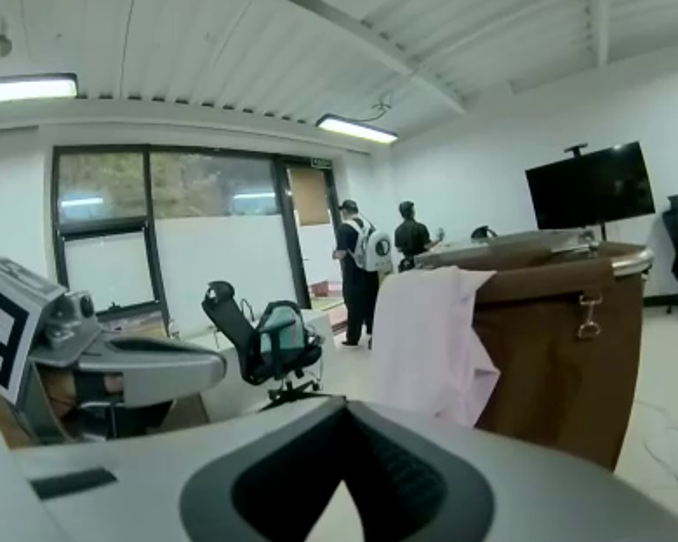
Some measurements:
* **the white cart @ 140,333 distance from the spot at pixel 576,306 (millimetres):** not in the image
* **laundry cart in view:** yes
